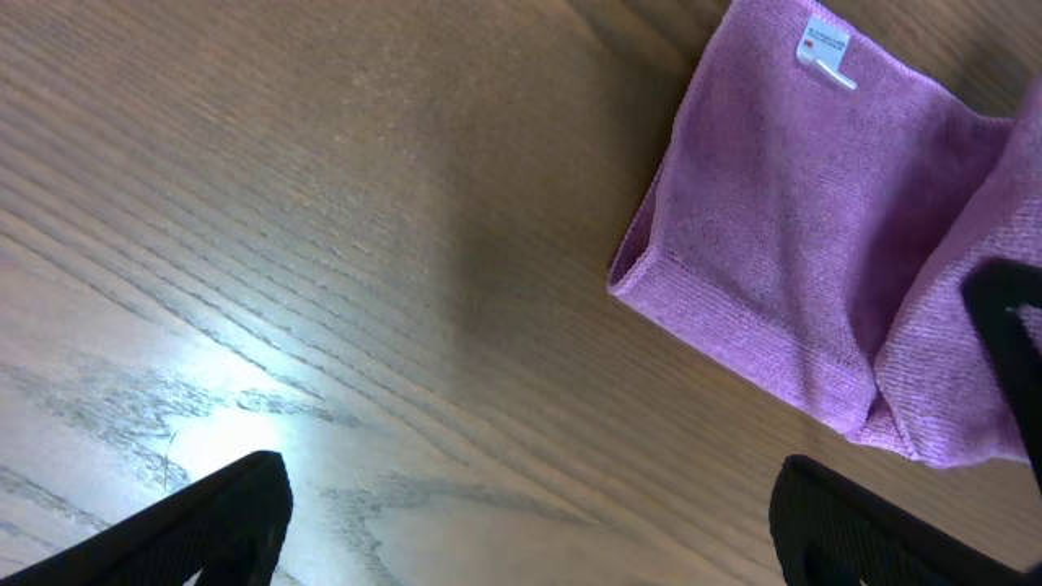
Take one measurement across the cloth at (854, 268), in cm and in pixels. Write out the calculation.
Physical size ≈ 14.9 cm
Edge pixels: (800, 407), (928, 79)
Apparent size = √((928 - 800)² + (407 - 79)²) = 352 px
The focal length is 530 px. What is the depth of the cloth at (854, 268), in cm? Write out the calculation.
Distance from the camera = focal length × physical size / apparent size = 530 × 14.9 / 352 = 22.4 cm
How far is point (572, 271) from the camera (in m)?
0.222
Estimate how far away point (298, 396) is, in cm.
20.6
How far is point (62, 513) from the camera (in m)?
0.193
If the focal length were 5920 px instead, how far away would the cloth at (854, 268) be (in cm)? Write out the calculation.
Distance from the camera = focal length × physical size / apparent size = 5920 × 14.9 / 352 = 250.6 cm
